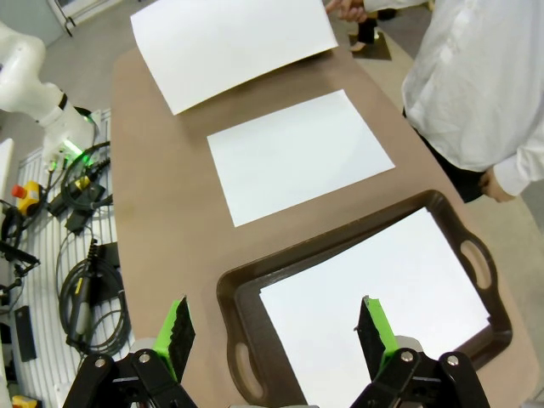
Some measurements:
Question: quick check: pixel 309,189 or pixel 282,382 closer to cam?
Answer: Pixel 282,382 sits closer.

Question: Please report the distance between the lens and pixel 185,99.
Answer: I'd estimate 529 millimetres.

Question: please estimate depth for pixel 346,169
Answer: 519 millimetres.

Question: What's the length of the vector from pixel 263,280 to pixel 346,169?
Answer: That's roughly 236 millimetres.

